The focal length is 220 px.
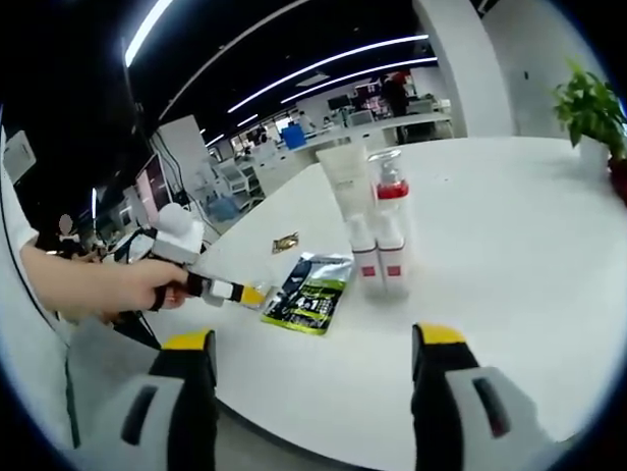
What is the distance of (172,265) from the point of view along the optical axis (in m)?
0.23

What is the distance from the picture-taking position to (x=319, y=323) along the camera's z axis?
26.2 centimetres

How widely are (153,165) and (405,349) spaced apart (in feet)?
2.73

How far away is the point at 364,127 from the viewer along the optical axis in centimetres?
255.0

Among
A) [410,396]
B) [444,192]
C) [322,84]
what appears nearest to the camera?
[410,396]

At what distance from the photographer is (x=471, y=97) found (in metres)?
1.52

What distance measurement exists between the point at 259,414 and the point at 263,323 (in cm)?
14.4

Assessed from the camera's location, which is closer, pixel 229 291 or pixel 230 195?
pixel 229 291

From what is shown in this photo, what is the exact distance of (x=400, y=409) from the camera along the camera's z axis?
134 mm

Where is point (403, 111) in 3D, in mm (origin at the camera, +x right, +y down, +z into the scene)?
(1558, -2139, 3004)

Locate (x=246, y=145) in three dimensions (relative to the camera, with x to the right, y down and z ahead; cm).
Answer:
(-171.1, -231.5, 495.4)

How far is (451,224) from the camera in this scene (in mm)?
327

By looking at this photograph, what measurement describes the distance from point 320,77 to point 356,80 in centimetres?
95.9

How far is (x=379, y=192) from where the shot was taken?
23.5 centimetres

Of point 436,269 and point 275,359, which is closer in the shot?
point 275,359

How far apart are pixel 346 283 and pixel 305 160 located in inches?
109.10

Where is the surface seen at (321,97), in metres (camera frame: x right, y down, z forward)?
(0.205, -3.678, 4.837)

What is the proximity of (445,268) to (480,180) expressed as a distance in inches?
13.45

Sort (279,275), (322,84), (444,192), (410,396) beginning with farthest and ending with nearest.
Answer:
(322,84), (444,192), (279,275), (410,396)

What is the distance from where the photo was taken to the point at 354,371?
0.19 metres

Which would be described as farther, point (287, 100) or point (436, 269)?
point (287, 100)

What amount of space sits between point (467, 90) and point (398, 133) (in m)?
1.25

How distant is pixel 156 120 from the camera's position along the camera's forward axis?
305.8 centimetres
